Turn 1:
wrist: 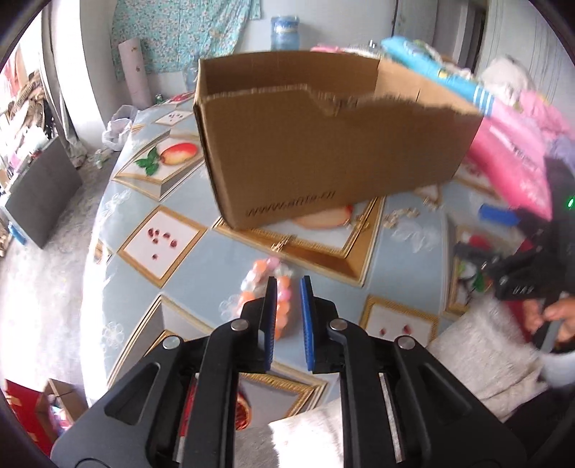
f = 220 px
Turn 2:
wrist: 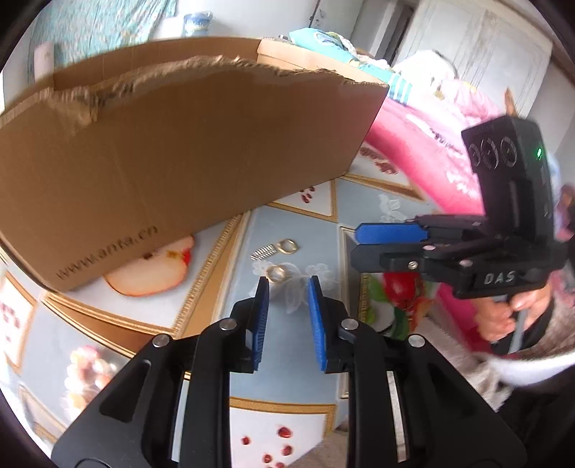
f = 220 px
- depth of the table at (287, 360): 10.9 cm.
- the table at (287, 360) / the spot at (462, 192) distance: 36.9 cm.
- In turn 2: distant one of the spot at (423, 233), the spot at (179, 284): The spot at (423, 233).
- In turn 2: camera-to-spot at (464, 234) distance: 14.1 cm.
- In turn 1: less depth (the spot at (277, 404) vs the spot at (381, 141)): The spot at (277, 404).
